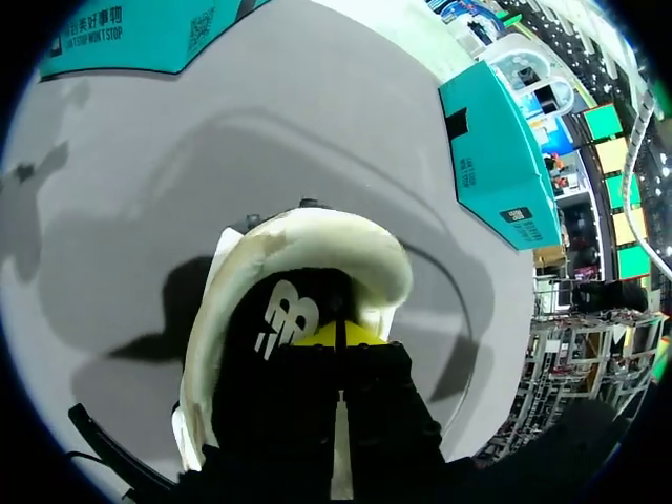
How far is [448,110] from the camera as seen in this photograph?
34.4 centimetres

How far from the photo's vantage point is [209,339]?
63 mm

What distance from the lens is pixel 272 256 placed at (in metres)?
0.071

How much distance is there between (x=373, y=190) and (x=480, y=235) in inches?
9.75

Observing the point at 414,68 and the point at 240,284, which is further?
the point at 414,68

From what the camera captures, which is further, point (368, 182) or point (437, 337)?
point (437, 337)

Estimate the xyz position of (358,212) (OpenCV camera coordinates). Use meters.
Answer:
(0.017, -0.027, 0.208)

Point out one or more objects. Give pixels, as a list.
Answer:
- black insole [285, 320]
- padded collar [316, 236]

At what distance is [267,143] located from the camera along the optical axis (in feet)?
0.565

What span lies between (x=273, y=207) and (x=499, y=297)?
451 mm

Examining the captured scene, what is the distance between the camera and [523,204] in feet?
0.852

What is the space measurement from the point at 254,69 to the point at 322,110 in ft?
0.304

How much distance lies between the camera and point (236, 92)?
16.1cm

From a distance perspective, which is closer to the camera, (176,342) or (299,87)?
(176,342)

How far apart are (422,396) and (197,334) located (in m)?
0.279

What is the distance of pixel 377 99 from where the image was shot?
0.841 ft

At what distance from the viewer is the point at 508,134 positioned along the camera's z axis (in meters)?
0.230

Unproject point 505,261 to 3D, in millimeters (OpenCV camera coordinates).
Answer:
(373, 46, 403)
